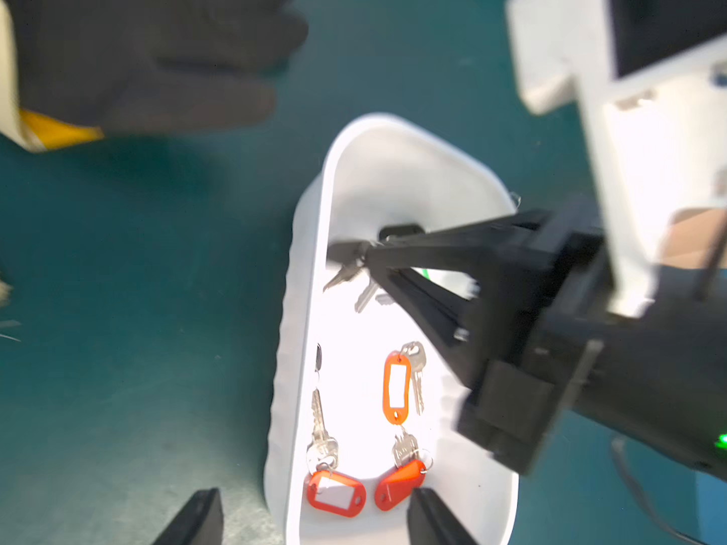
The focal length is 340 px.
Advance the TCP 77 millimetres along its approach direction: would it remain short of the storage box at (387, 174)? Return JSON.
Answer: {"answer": true}
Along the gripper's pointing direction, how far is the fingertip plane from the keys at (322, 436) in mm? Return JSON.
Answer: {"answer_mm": 95}
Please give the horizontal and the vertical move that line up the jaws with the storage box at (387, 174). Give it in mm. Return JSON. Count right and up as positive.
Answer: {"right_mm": 43, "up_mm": 57}
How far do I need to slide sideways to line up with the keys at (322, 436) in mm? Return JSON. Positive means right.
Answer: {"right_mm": 4}
